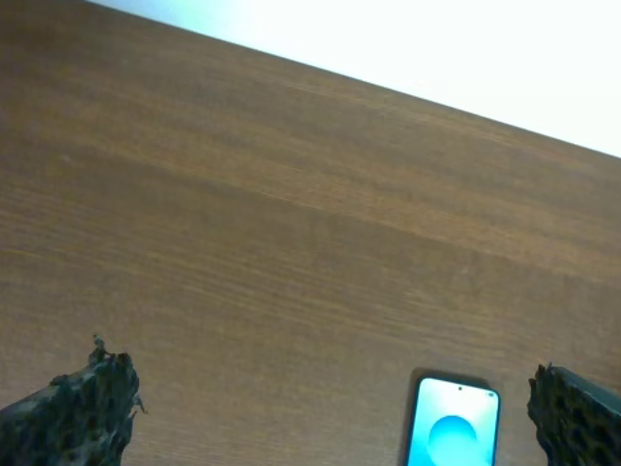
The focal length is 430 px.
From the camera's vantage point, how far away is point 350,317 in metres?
0.39

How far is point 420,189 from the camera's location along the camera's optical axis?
42.4 cm

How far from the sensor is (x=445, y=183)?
16.85 inches

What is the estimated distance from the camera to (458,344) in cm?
38.6

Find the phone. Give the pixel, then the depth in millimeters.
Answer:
[456, 429], 357 millimeters

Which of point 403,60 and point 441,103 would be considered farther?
point 441,103

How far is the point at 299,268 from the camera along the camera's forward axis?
394 millimetres

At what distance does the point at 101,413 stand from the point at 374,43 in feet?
1.27

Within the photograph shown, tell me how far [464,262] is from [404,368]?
0.12m

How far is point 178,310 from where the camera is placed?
376 mm

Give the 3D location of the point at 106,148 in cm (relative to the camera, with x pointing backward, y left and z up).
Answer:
(-40.9, 18.6, 7.7)

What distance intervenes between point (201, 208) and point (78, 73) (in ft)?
0.59

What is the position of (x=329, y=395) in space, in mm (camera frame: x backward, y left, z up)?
(-366, -16, -139)

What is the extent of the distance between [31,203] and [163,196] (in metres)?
0.11

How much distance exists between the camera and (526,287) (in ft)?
1.33

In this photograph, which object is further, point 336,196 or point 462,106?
point 462,106

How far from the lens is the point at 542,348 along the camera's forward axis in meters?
0.39

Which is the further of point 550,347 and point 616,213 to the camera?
point 616,213
